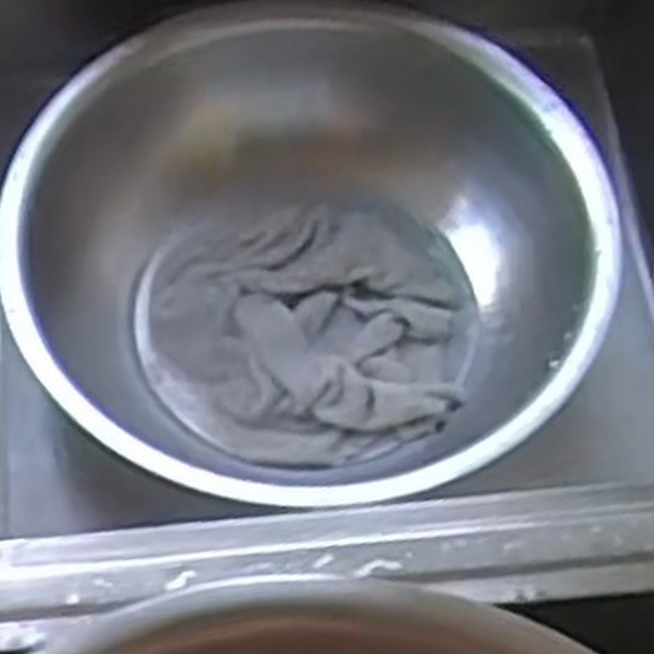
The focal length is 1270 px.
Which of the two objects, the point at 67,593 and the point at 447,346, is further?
the point at 447,346

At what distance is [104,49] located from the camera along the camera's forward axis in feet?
2.96

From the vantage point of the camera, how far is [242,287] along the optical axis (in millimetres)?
902

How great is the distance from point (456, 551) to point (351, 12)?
0.47 meters

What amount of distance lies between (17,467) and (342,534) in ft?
1.22

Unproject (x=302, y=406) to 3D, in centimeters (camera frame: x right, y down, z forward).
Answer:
(-1.7, 5.4, 86.7)

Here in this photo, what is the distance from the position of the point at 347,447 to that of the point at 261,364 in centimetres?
8.4

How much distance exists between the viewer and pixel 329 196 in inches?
37.41

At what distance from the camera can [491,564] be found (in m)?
0.56

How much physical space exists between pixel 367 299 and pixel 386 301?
0.53 inches

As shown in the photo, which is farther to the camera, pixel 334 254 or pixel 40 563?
pixel 334 254

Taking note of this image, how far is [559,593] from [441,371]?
1.101ft

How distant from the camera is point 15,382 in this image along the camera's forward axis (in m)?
0.86

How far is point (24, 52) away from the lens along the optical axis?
95.5 cm

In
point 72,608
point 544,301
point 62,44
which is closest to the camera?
point 72,608

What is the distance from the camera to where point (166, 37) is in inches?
35.91

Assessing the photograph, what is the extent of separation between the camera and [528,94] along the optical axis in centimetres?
86.6

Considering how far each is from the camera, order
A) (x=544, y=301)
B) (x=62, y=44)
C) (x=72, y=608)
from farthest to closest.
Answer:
(x=62, y=44) → (x=544, y=301) → (x=72, y=608)

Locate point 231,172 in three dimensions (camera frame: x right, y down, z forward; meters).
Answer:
(-0.073, -0.117, 0.967)

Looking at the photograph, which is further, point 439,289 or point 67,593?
point 439,289

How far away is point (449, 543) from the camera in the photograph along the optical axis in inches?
22.16

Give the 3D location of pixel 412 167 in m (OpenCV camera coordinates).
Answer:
(0.061, -0.113, 0.921)

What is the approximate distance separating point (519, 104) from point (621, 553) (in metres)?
0.39
